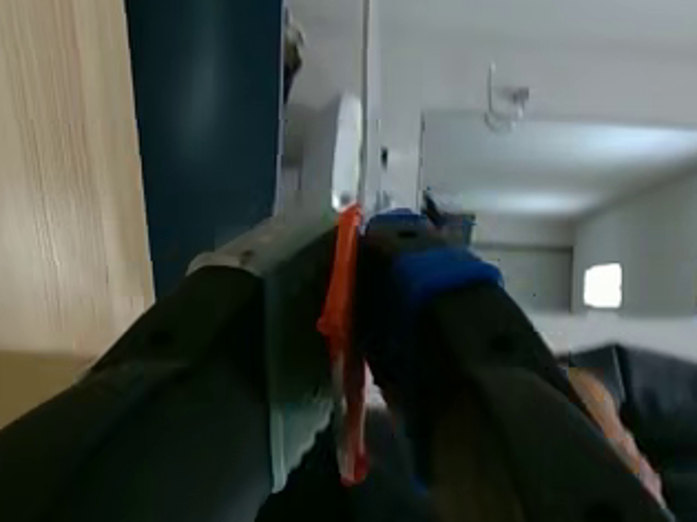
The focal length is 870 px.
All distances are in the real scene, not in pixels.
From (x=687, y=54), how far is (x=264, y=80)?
2239 mm

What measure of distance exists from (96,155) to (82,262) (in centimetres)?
5.7

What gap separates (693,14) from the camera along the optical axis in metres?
2.216

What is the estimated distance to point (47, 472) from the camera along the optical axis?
0.070m

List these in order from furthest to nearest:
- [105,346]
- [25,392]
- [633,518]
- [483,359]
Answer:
[105,346] → [25,392] → [483,359] → [633,518]

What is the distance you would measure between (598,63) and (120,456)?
2688 millimetres

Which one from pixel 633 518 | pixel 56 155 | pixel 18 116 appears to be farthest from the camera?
pixel 56 155

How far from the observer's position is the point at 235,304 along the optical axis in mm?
97

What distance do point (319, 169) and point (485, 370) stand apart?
221.6 cm

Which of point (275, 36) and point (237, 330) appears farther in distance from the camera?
point (275, 36)

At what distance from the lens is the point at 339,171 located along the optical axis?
226.7cm

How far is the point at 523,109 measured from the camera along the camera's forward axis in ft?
8.477

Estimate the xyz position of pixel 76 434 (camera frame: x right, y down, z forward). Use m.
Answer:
(-0.022, 0.014, 0.075)

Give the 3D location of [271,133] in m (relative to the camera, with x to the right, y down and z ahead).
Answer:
(-0.055, -0.092, 0.629)

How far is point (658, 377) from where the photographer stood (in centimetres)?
104.1

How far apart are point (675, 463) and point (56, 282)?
32.62 inches

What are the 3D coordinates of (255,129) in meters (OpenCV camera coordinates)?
(-0.065, -0.093, 0.618)

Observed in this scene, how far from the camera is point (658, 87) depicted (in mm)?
2550

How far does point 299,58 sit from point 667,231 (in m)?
1.290

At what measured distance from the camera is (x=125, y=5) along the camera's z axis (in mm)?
522

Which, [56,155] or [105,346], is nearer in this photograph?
[56,155]

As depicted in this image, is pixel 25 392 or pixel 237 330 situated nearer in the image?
pixel 237 330

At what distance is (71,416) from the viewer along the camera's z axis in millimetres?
77
